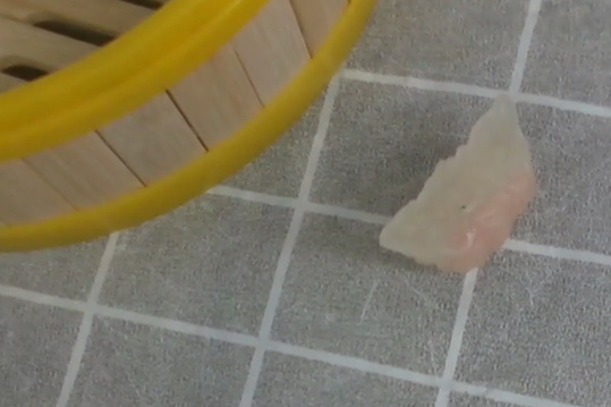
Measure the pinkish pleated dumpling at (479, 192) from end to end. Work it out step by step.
True size ≈ 4.2 cm
Edge pixels: (421, 262), (525, 138)
Apparent size = √((525 − 421)² + (262 − 138)²) = 162 px
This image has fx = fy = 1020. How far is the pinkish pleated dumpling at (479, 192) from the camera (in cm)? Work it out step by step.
Distance = focal length × true size ÷ apparent size = 1020 × 4.2 ÷ 162 = 26.4 cm
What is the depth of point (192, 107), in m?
0.246
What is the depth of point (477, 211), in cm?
25.1
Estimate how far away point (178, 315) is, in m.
0.277
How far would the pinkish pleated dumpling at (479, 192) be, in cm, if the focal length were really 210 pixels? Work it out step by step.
Distance = focal length × true size ÷ apparent size = 210 × 4.2 ÷ 162 = 5.4 cm
